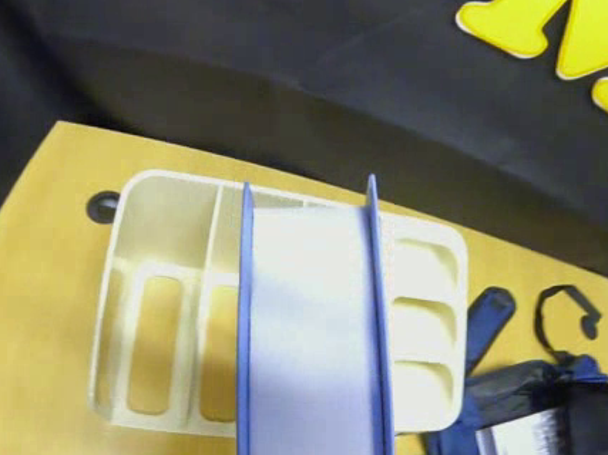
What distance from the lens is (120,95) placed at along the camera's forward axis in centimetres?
55.6

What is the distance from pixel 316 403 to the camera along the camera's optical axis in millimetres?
105

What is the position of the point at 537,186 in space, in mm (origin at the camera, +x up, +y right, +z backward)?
(79, 345, -608)

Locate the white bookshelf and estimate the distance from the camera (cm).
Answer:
[157,314], 47.3 cm

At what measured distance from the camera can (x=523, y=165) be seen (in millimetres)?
580

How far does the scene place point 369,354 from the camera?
11.2 cm

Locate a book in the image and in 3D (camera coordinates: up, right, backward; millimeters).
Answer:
[315, 441], at (-59, 2, -99)

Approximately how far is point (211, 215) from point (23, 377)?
0.283 meters

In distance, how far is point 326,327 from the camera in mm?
115

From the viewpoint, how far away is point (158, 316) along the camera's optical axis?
0.472 m

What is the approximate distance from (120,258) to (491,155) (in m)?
0.486

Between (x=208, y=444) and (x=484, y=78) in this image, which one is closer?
(x=208, y=444)

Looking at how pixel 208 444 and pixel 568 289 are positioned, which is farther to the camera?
pixel 568 289

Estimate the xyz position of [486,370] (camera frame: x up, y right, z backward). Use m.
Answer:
(-0.225, 0.260, -0.572)

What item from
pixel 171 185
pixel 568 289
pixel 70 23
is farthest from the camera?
pixel 568 289

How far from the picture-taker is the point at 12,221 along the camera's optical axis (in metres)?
0.481

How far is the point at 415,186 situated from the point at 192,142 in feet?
1.093

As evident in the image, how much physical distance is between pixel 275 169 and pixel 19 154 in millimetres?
457

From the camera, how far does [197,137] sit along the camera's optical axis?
2.029 ft
